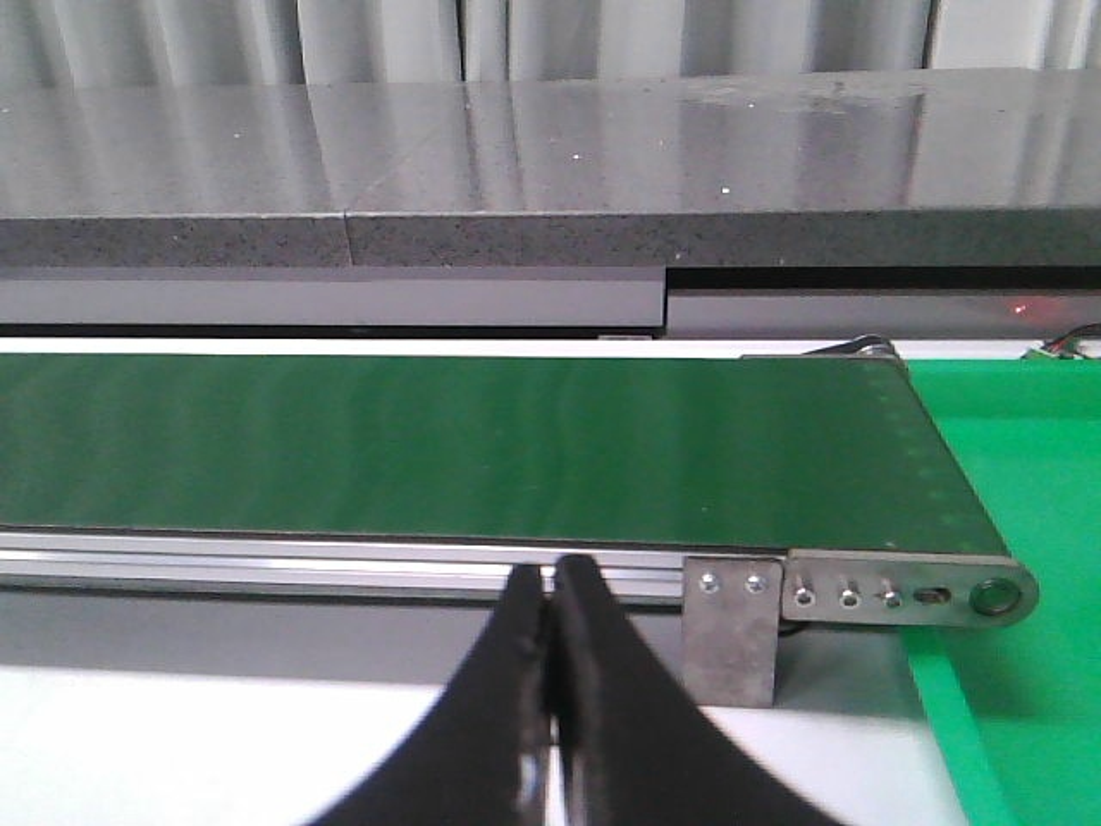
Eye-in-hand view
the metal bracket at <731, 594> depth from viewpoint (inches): 11.7
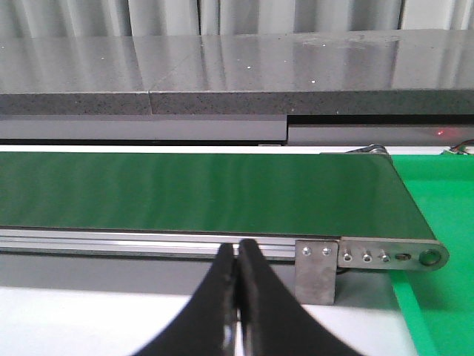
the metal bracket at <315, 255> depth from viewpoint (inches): 11.7
